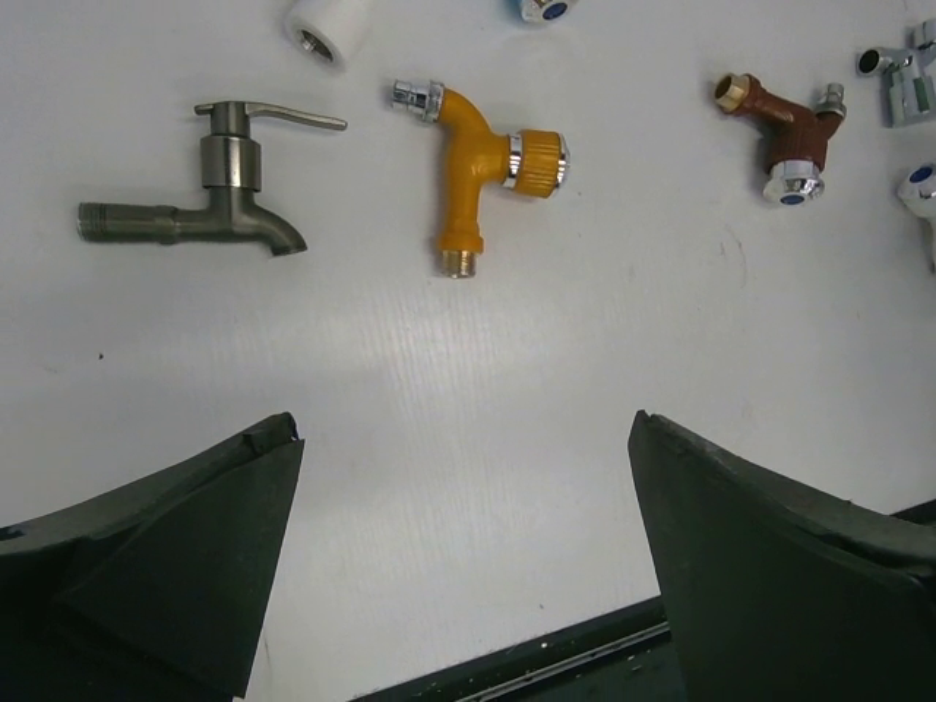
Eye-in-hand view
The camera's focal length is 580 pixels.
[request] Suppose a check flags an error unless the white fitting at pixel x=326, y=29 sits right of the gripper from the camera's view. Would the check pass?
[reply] no
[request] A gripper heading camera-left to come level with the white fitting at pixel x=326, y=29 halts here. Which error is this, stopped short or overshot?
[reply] stopped short
